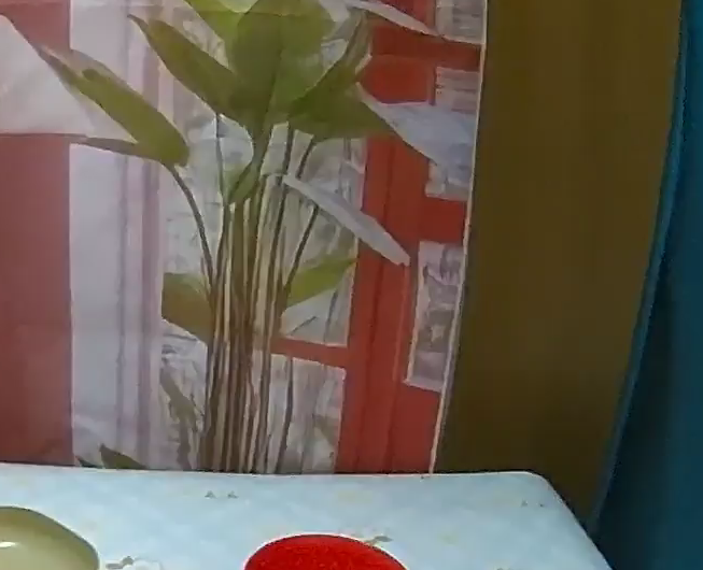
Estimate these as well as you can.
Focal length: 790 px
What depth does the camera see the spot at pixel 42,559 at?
Roughly 55.1 cm from the viewpoint.
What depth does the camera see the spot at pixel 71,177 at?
Roughly 75.8 cm from the viewpoint.
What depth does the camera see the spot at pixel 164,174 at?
Roughly 76.8 cm from the viewpoint.
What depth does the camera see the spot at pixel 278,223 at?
Roughly 79.0 cm from the viewpoint.
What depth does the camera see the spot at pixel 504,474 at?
Roughly 84.6 cm from the viewpoint.
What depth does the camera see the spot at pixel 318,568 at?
Roughly 56.0 cm from the viewpoint.
